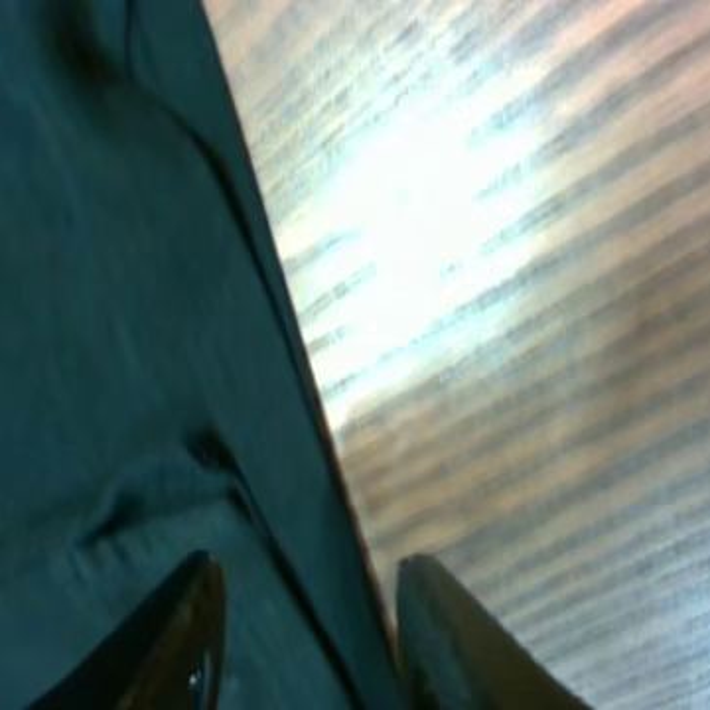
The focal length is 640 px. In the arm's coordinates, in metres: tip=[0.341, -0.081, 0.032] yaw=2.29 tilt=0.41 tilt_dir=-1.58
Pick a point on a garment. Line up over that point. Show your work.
Garment: at (0, 411)
Where the gripper would land: (370, 489)
Offset right in the image ≈ -0.102 m
Offset up in the image ≈ 0.007 m
Image right, in the arm's axes = (cos(yaw), sin(yaw)) = (cos(2.29), sin(2.29)) = (-0.659, 0.752)
Image up, in the arm's axes = (-sin(yaw), cos(yaw)) = (-0.752, -0.659)
Move = offset right × image right + offset up × image up = -0.102 × (-0.659, 0.752) + 0.007 × (-0.752, -0.659) = (0.062, -0.081) m
Goal = tip + move = (0.341, -0.081) + (0.062, -0.081) = (0.403, -0.162) m
Distance to move = √(0.062² + (-0.081)²) = 0.102 m
Already lined up (within 0.02 m)? 0.102 ≥ 0.02, so no
